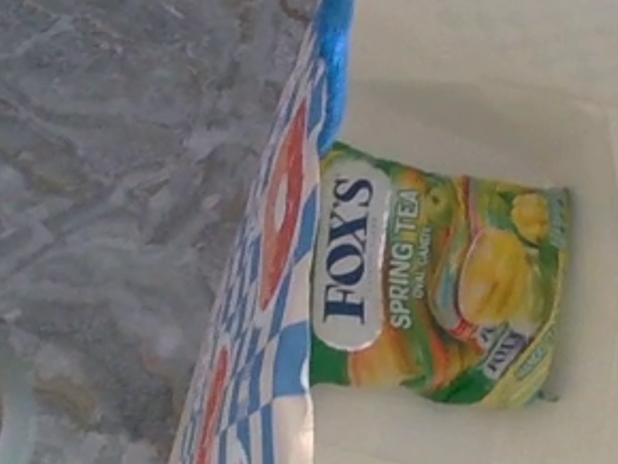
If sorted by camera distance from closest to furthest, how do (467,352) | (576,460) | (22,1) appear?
(576,460)
(467,352)
(22,1)

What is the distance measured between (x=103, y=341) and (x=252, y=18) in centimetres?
19.9

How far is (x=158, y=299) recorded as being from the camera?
0.412m

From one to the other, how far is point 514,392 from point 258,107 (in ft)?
0.658

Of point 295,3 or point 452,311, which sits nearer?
point 452,311

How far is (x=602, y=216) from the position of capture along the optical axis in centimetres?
42.4

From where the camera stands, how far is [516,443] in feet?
1.375

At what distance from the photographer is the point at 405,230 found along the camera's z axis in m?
0.414

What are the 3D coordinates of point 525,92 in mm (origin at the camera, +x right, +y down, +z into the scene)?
(107, -69, 409)

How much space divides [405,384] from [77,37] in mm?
248

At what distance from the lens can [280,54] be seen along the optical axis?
0.468 metres

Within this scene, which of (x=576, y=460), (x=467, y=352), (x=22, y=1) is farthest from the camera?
(x=22, y=1)

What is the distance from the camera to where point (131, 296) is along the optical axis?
1.345ft

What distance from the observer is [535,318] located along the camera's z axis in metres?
0.409

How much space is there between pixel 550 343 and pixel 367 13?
0.597 ft

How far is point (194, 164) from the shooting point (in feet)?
1.437

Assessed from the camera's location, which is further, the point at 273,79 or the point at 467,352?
the point at 273,79

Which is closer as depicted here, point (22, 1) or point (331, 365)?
point (331, 365)

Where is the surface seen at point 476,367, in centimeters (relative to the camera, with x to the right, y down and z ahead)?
(8.3, 6.7, 41.2)

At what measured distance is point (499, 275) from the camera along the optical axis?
41.3 centimetres

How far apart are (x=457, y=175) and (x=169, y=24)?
0.177 m

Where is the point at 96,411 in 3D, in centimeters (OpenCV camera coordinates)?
(-9.8, 8.3, 39.0)

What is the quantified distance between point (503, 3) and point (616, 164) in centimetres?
11.3
